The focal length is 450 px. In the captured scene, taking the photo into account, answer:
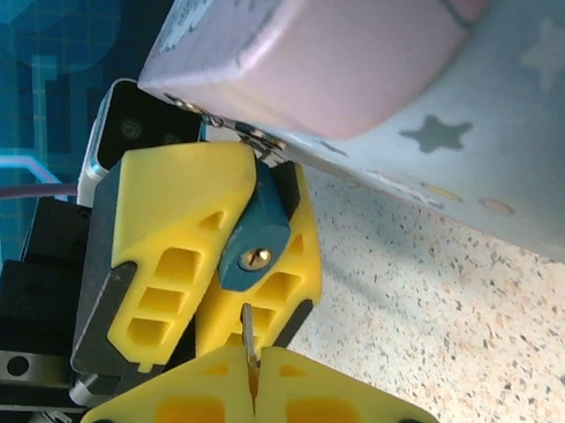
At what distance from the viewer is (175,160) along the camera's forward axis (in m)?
0.11

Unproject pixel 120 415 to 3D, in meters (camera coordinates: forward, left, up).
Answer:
(0.064, 0.023, -0.030)

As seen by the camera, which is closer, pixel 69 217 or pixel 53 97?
pixel 69 217

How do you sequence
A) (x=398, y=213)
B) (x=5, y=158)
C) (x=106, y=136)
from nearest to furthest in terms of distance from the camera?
(x=106, y=136), (x=398, y=213), (x=5, y=158)

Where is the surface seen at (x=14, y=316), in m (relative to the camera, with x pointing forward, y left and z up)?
(0.135, 0.084, -0.033)

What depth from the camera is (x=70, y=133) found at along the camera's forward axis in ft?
2.14

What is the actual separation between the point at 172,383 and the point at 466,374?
14.3 cm

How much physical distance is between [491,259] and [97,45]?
2.123 ft

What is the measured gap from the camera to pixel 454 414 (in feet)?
0.61

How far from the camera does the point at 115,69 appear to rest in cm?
65.9

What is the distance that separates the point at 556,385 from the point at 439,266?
0.06 metres

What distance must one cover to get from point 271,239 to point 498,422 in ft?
0.40

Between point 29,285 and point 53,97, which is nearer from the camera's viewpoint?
point 29,285

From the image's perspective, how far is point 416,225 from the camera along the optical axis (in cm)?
20.6

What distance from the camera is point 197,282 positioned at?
0.11m

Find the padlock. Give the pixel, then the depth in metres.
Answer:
(257,231), 0.103 metres

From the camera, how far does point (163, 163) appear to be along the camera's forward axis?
0.371 ft

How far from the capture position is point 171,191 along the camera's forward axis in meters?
0.11

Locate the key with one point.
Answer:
[248,330]
